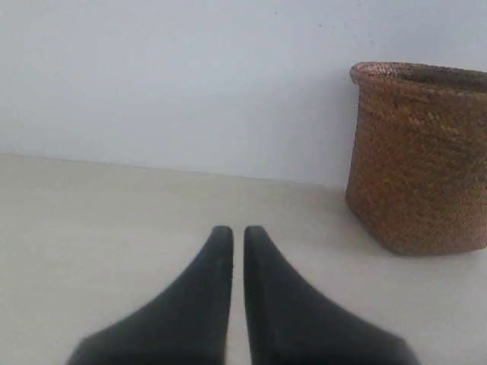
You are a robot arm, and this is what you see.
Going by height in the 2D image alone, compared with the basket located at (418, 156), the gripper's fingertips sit lower.
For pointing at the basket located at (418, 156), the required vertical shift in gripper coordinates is down.
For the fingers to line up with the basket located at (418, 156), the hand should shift 8 in right.
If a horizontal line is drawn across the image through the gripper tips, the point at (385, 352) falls below it.
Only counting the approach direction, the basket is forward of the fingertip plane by 13 in.
